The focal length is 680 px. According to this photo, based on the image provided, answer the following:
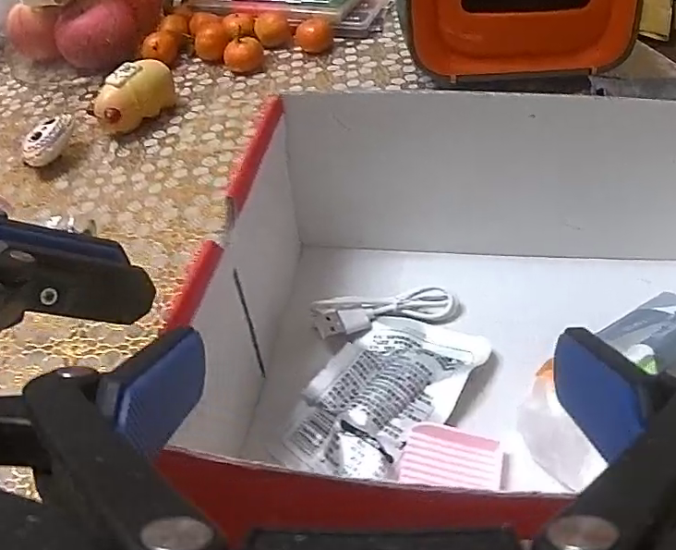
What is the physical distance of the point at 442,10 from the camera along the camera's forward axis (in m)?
0.471

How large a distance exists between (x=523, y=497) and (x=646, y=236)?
234 millimetres

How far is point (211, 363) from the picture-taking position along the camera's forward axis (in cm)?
26.9

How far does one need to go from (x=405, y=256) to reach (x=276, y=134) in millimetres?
109

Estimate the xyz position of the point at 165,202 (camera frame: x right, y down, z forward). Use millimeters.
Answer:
(-119, -47, 463)

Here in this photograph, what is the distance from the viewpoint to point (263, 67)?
0.590 metres

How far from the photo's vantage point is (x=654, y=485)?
66 millimetres

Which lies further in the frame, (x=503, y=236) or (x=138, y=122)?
(x=138, y=122)

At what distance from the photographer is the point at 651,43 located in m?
1.502

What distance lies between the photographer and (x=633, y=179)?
1.107ft

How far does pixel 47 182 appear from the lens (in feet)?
1.626

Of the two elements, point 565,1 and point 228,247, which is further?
point 565,1

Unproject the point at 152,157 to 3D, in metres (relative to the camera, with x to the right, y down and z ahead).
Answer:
(-0.141, -0.086, 0.505)

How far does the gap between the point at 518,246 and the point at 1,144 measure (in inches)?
17.39

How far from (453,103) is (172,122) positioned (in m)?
0.286

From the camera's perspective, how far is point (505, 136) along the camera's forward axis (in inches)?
13.21

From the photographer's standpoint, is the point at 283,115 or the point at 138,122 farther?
the point at 138,122
